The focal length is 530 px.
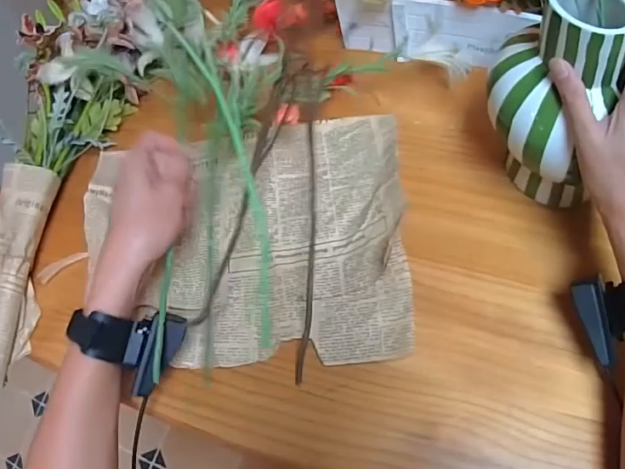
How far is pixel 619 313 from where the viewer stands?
345 mm

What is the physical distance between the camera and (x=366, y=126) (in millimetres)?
553

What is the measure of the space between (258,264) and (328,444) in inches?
7.09

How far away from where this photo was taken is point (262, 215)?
0.52 m

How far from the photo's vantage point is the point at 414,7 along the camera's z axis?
53.2 cm

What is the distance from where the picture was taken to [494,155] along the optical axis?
510mm

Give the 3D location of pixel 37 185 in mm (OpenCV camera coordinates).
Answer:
(-311, -61, 540)

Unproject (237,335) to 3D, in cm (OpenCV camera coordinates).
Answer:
(-6.6, 9.0, 45.9)

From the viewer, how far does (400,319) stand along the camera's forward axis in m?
0.43

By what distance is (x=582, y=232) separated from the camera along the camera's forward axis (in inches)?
17.69

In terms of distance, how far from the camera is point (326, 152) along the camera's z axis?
54.8cm

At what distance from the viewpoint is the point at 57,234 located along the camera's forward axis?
575 millimetres

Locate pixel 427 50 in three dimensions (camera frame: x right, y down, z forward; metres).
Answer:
(0.124, -0.193, 0.521)
